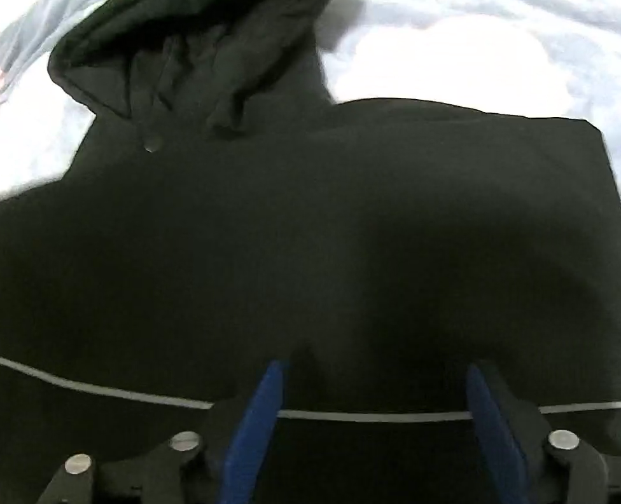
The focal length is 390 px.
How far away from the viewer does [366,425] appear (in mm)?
125

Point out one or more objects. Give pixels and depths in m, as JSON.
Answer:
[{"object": "black hoodie", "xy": [313, 234], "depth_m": 0.155}]

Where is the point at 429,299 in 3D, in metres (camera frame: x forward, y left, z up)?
(0.137, -0.043, -0.017)

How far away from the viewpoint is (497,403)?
0.083 metres

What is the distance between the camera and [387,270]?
0.143 metres

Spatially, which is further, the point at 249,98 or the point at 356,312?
the point at 249,98

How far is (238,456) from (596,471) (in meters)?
0.074

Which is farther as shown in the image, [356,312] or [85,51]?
[85,51]

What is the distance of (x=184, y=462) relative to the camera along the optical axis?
0.069 m

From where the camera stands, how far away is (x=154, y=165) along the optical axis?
0.188 metres

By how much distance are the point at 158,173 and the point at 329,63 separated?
168mm

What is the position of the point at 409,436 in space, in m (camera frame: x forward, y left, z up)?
(0.121, -0.032, -0.064)

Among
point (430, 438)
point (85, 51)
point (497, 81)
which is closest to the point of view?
point (430, 438)

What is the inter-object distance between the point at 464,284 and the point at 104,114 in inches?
12.17

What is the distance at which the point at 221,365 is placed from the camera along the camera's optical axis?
143 millimetres

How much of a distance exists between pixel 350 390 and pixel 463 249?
0.222 ft

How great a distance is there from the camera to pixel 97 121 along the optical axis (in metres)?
0.295

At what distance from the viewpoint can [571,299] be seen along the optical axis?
0.126 meters
